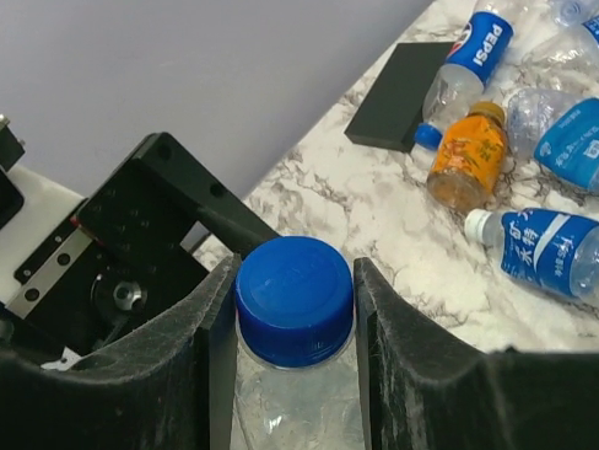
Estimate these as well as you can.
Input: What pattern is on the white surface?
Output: Grey marble-like veins
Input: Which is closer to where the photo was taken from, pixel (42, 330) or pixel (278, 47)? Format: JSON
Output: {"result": "pixel (42, 330)"}
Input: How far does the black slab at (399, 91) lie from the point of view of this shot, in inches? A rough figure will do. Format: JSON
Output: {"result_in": 24}
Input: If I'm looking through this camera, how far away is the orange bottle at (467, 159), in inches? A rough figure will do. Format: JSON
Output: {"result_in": 18}
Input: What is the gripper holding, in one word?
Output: Bottle
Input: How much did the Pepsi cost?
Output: I can't tell its price from a photo.
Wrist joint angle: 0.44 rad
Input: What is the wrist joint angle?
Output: The wrist joint angle is 0.44 rad.
